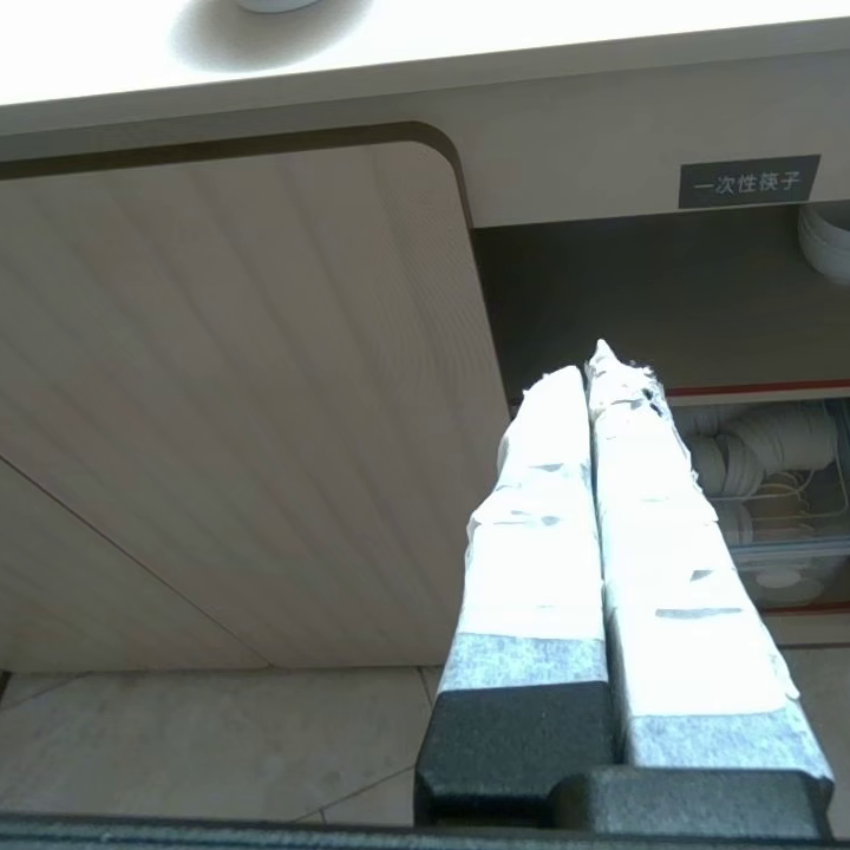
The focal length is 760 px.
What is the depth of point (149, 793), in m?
1.041
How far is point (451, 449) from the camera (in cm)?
56.5
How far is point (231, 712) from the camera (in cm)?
108.9
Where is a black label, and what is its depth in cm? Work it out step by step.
Pixel: (749, 183)
Edges: (679, 188), (815, 177)
Span in pixels = sqrt((815 - 679)^2 + (188 - 177)^2) = 136 px
True span: about 6.7 cm
Distance = focal length * true span / span in pixels = 760 * 6.7 / 136 = 37.4 cm
